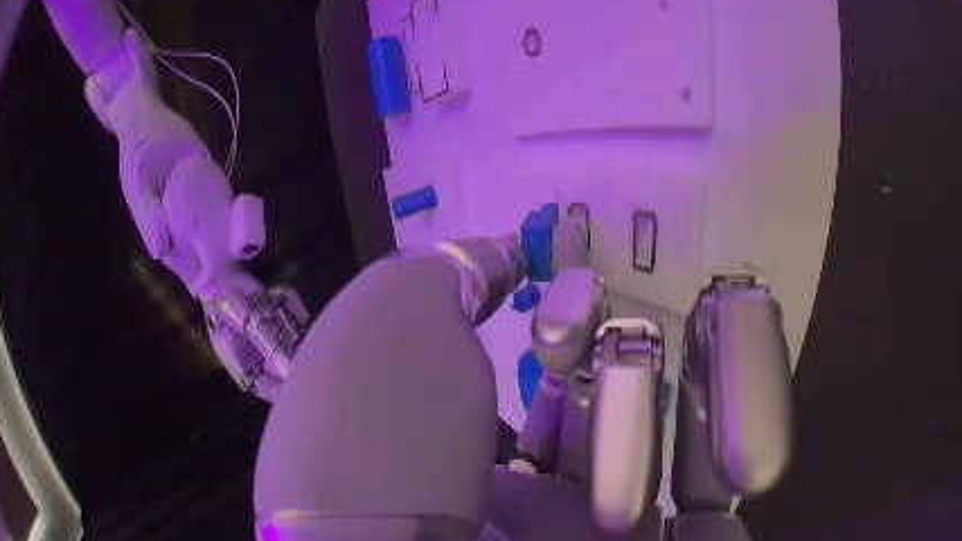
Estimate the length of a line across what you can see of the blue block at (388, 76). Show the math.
Physical size ≈ 6.0 cm
Edges: (383, 36), (394, 117)
Size in pixels = √((394 − 383)² + (117 − 36)²) = 82 px
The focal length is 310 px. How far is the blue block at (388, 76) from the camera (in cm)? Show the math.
Distance from the camera = focal length × physical size ÷ size in pixels = 310 × 6.0 ÷ 82 = 22.7 cm
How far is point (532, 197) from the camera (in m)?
0.177
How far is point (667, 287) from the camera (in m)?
0.132
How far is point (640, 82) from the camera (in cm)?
11.1
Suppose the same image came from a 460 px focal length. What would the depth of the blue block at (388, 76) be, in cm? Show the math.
Distance from the camera = focal length × physical size ÷ size in pixels = 460 × 6.0 ÷ 82 = 33.7 cm
